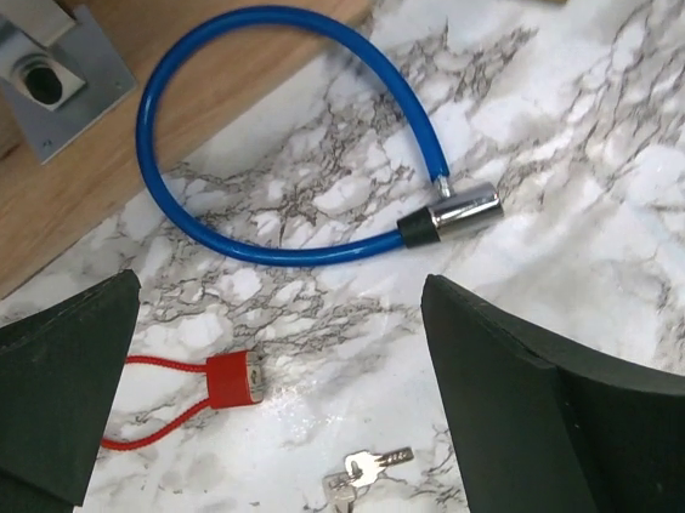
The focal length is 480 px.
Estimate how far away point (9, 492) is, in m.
0.08
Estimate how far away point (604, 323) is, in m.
0.27
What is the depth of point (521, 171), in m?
0.30
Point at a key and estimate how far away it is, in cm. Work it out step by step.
Location: (364, 465)
Endpoints: (348, 473), (413, 454)
Size in pixels = √((413 - 348)² + (473 - 454)²) = 68 px
Real size ≈ 4.2 cm
Depth = focal length × real size / size in pixels = 480 × 4.2 / 68 = 29.6 cm
